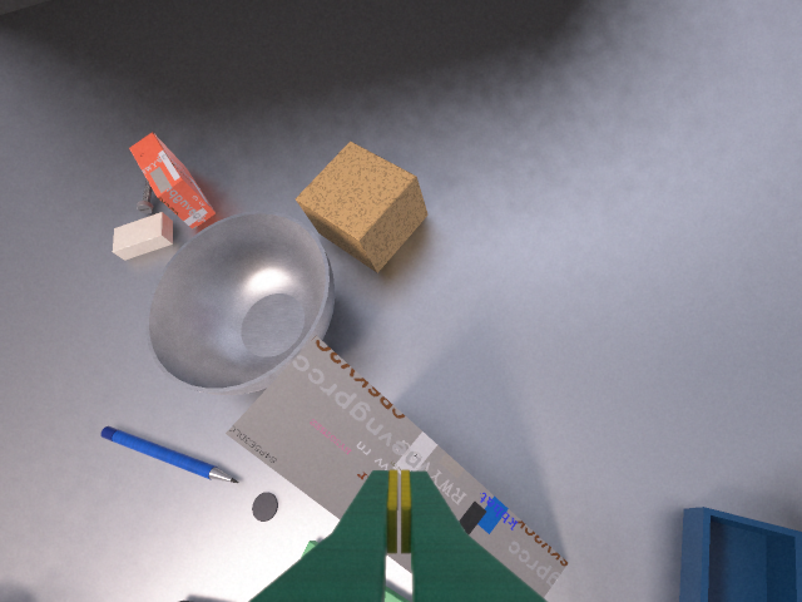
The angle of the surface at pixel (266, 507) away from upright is 90 degrees.
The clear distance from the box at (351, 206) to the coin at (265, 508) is 19 cm.
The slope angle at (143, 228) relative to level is 0 degrees.
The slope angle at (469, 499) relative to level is 44 degrees.
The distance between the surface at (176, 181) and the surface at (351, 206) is 18 cm.
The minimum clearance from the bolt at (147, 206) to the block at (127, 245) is 2 cm.
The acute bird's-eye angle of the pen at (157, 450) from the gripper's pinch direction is 18 degrees.
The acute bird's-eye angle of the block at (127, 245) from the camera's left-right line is 13 degrees.
